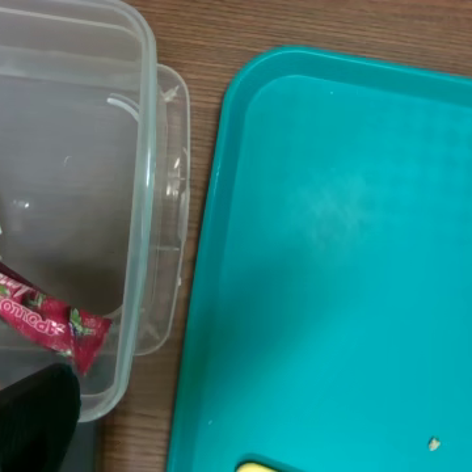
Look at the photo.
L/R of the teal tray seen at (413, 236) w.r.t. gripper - right
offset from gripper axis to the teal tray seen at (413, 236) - right by 92 mm / down by 60 mm
